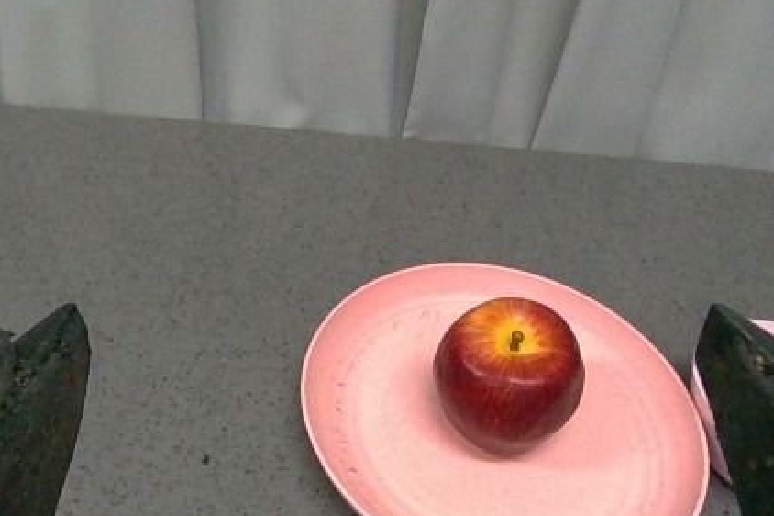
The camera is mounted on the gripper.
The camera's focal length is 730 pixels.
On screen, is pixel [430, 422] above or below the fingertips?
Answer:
below
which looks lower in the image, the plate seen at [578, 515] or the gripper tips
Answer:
the plate seen at [578, 515]
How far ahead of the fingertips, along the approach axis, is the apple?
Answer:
~8.1 in
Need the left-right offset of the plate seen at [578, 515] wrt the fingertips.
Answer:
right by 5.0 in
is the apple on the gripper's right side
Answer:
yes
